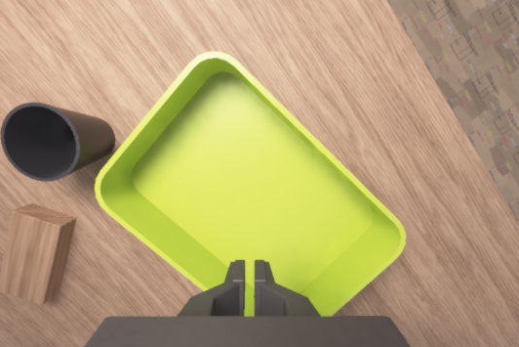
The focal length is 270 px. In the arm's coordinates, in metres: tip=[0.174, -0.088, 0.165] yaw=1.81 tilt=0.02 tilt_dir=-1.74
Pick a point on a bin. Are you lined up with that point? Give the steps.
Bin: at (246, 192)
Going straight down, the gripper lands at: (253, 203)
Offset right in the image ≈ -0.008 m
Offset up in the image ≈ 0.014 m
Image right, in the arm's axes = (cos(yaw), sin(yaw)) = (cos(1.81), sin(1.81)) = (-0.237, 0.972)
Image up, in the arm's axes = (-sin(yaw), cos(yaw)) = (-0.972, -0.237)
Move = offset right * image right + offset up * image up = -0.008 * (-0.237, 0.972) + 0.014 * (-0.972, -0.237) = (-0.012, -0.011) m
Target = tip + move = (0.174, -0.088) + (-0.012, -0.011) = (0.162, -0.099) m
Length of the move = sqrt((-0.012)^2 + (-0.011)^2) = 0.016 m
Lined up (within 0.02 m)? 0.016 < 0.02, so yes
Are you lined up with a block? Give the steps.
Block: at (35, 253)
Going straight down, the gripper lands at: (253, 203)
Offset right in the image ≈ -0.244 m
Offset up in the image ≈ -0.055 m
Image right, in the arm's axes = (cos(yaw), sin(yaw)) = (cos(1.81), sin(1.81)) = (-0.237, 0.972)
Image up, in the arm's axes = (-sin(yaw), cos(yaw)) = (-0.972, -0.237)
Move = offset right * image right + offset up * image up = -0.244 * (-0.237, 0.972) + (-0.055) * (-0.972, -0.237) = (0.111, -0.224) m
Target = tip + move = (0.174, -0.088) + (0.111, -0.224) = (0.285, -0.312) m
Length of the move = sqrt(0.111^2 + (-0.224)^2) = 0.250 m
Lined up (within 0.02 m)? 0.250 >= 0.02, so no
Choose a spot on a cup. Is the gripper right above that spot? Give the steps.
Cup: at (53, 140)
Going straight down, the gripper lands at: (253, 203)
Offset right in the image ≈ -0.205 m
Offset up in the image ≈ 0.073 m
Image right, in the arm's axes = (cos(yaw), sin(yaw)) = (cos(1.81), sin(1.81)) = (-0.237, 0.972)
Image up, in the arm's axes = (-sin(yaw), cos(yaw)) = (-0.972, -0.237)
Move = offset right * image right + offset up * image up = -0.205 * (-0.237, 0.972) + 0.073 * (-0.972, -0.237) = (-0.022, -0.217) m
Target = tip + move = (0.174, -0.088) + (-0.022, -0.217) = (0.152, -0.305) m
Length of the move = sqrt((-0.022)^2 + (-0.217)^2) = 0.218 m
Lined up (within 0.02 m)? 0.218 >= 0.02, so no
